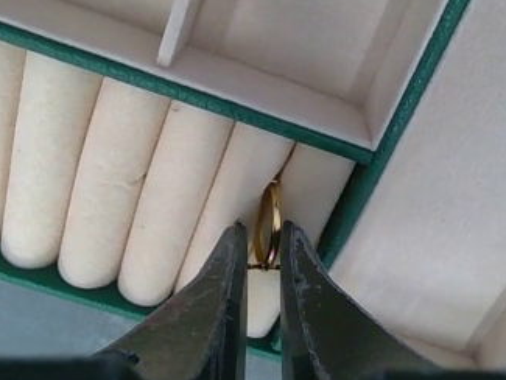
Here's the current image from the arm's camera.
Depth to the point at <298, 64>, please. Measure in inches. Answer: 5.5 inches.
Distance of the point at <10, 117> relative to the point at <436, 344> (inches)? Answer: 5.4 inches.
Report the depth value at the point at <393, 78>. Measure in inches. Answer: 5.0 inches.
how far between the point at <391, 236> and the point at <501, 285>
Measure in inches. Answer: 1.4 inches.
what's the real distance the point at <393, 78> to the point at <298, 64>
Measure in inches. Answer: 0.9 inches.
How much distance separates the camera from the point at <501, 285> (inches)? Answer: 6.7 inches.
